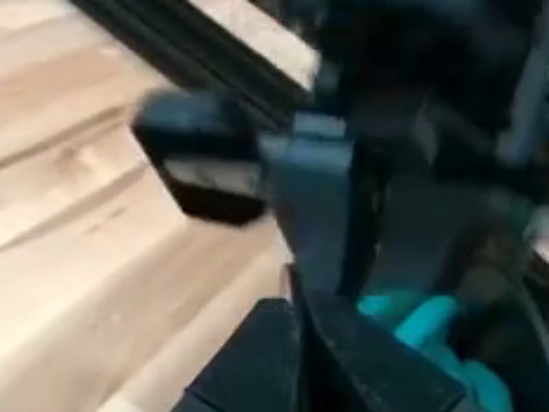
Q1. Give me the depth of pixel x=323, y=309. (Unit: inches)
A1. 3.8in

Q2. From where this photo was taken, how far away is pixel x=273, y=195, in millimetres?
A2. 227mm

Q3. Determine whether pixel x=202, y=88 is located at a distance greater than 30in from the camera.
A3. No

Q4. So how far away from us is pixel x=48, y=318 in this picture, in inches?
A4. 13.3in

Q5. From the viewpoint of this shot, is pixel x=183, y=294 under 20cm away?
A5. No

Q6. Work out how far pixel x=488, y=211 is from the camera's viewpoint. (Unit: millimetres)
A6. 199mm

